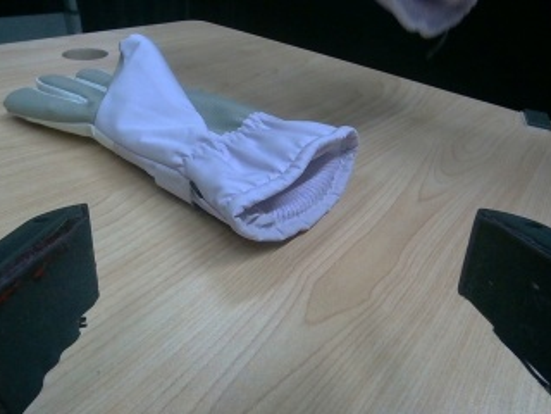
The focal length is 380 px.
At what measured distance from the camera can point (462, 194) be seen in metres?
0.259

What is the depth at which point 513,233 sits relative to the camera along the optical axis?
0.079m

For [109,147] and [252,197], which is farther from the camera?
[109,147]

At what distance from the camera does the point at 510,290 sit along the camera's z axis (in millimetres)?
79

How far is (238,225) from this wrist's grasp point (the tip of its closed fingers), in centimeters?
6.0

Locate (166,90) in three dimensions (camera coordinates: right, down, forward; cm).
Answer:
(-6.9, -7.3, 22.9)

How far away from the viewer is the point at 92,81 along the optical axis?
0.934ft

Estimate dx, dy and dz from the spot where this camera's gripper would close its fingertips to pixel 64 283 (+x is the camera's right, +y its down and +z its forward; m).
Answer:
(-0.043, 0.008, -0.040)

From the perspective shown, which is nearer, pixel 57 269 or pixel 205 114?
pixel 57 269

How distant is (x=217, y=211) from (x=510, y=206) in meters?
0.193

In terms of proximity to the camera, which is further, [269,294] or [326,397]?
[269,294]

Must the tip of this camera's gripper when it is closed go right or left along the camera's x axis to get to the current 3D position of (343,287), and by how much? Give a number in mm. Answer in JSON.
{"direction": "right", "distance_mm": 32}

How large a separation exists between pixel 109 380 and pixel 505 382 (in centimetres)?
14.7

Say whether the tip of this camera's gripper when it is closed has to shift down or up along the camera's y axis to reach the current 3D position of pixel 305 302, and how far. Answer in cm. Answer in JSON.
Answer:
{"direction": "down", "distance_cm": 3.4}

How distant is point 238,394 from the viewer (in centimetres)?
12.9

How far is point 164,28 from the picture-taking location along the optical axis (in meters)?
0.549

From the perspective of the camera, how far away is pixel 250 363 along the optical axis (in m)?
0.139

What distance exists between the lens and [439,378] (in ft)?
0.478

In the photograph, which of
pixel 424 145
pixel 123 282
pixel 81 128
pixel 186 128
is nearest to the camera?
pixel 123 282

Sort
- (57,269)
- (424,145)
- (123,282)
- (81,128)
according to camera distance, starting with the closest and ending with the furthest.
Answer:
(57,269), (123,282), (81,128), (424,145)

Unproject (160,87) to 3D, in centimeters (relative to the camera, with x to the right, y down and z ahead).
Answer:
(-7.2, -7.5, 22.9)

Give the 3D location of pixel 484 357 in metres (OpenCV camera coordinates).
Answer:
(0.083, 0.060, 0.156)

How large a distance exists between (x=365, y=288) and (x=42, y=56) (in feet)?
1.380

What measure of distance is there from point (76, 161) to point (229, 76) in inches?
8.38

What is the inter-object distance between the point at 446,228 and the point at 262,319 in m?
0.130

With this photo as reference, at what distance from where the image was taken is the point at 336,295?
17.2cm

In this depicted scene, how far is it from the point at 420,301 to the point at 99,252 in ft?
0.498
